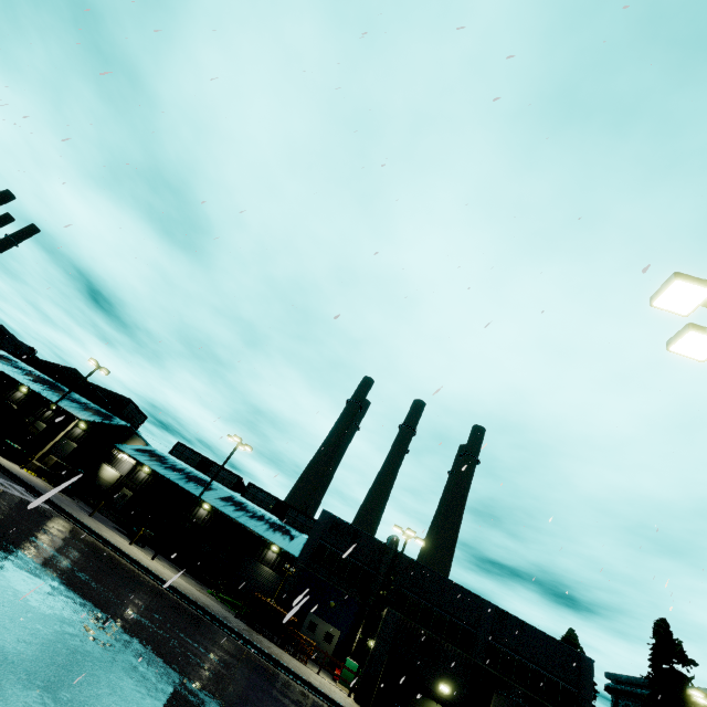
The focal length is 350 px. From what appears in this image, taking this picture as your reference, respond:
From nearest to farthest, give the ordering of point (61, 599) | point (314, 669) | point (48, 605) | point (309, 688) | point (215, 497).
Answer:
point (48, 605) < point (61, 599) < point (309, 688) < point (314, 669) < point (215, 497)

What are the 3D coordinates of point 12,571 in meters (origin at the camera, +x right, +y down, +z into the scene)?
(-8.99, 5.75, 9.32)

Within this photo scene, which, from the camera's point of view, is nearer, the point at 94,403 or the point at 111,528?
the point at 111,528

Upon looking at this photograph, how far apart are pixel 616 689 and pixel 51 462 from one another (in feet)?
244

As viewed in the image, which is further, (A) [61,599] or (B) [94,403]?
(B) [94,403]

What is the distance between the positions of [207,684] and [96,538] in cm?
1551

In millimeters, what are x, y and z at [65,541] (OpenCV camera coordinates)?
(-12993, 8504, 15961)

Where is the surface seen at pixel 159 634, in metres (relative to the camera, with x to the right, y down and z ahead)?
(-6.46, 9.36, 11.77)

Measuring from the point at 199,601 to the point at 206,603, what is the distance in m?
0.93

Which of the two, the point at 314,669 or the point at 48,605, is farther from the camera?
the point at 314,669

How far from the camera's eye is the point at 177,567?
3181cm

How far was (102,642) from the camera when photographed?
861cm

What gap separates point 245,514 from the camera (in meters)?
37.6

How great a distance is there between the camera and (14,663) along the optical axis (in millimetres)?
5883

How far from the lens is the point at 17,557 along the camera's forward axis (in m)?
10.5

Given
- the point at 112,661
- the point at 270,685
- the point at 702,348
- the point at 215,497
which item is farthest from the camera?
the point at 215,497

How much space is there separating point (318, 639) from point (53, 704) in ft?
95.7

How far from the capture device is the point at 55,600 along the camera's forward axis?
9273 mm

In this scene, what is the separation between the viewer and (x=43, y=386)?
128 feet

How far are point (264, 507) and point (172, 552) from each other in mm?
12477

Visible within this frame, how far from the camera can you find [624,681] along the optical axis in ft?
157

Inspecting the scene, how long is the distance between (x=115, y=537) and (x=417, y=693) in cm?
2182

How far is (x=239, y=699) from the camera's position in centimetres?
1059
